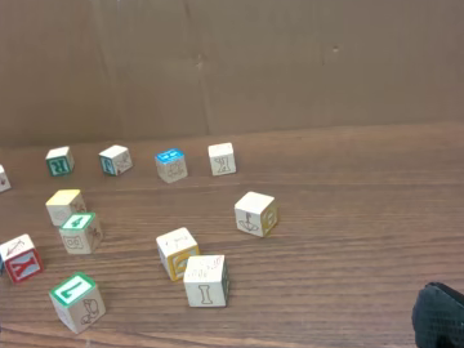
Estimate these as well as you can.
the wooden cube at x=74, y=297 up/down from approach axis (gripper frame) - down 17 centimetres
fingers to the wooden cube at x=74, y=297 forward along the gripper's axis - 18 centimetres
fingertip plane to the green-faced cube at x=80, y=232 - 27 centimetres
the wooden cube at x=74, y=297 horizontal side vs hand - left
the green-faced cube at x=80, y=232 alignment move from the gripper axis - left 14 centimetres; down 18 centimetres
